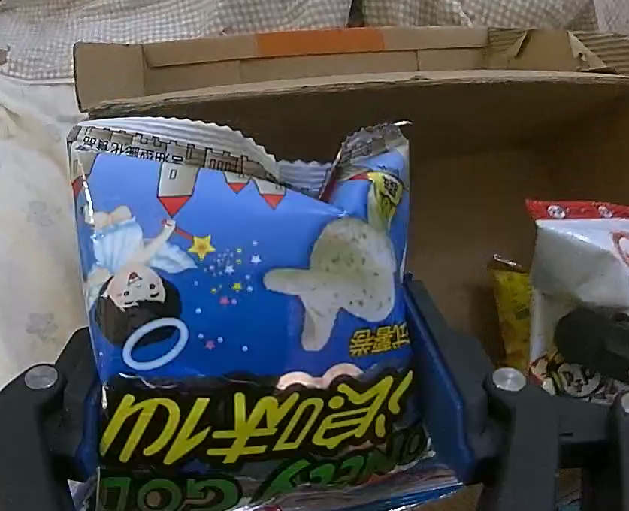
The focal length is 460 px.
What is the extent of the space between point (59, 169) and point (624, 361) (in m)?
0.38

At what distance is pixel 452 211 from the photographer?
0.886 ft

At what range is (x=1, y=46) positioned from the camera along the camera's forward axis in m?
0.37

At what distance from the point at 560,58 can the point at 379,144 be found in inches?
9.79

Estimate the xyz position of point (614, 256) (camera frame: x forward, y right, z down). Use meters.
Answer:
(0.132, 0.100, 0.005)

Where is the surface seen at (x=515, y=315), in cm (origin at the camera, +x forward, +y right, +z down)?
(24.5, 11.4, 3.7)

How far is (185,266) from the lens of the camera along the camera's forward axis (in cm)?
8.2

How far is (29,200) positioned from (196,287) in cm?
30.3

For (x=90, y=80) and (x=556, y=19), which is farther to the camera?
(x=556, y=19)

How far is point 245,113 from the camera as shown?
0.548ft

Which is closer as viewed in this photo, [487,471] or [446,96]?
[487,471]

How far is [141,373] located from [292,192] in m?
0.04

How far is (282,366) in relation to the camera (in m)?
0.09

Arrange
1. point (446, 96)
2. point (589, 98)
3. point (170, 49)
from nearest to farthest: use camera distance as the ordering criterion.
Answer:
point (446, 96) → point (589, 98) → point (170, 49)

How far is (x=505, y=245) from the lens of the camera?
0.901 ft

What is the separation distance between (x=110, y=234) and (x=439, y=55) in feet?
1.09

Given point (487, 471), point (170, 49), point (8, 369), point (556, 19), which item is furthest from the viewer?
point (556, 19)

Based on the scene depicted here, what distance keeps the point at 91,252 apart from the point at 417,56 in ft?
1.06

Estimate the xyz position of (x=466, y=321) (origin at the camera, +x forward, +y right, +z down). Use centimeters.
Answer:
(26.2, 8.9, 4.1)

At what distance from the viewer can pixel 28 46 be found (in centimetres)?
38.1

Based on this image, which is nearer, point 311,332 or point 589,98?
point 311,332

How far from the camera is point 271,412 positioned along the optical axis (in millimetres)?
83

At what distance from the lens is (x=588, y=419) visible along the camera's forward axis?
0.249ft
